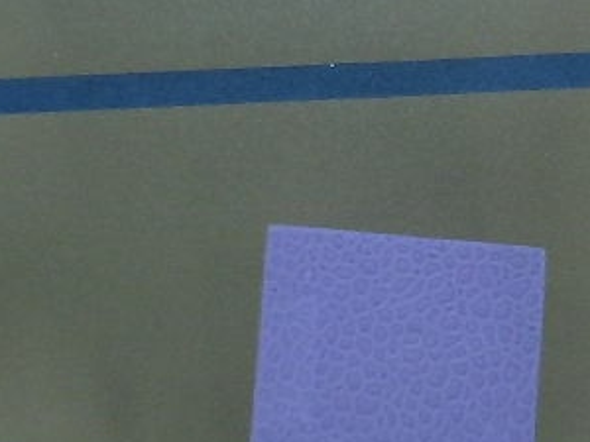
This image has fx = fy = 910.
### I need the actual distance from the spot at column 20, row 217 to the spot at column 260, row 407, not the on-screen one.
0.103 m

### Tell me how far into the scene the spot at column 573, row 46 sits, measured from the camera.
0.258 m

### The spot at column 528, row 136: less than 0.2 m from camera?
No

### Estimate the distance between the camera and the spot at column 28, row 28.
0.260 m

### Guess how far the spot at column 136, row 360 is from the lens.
0.253 m

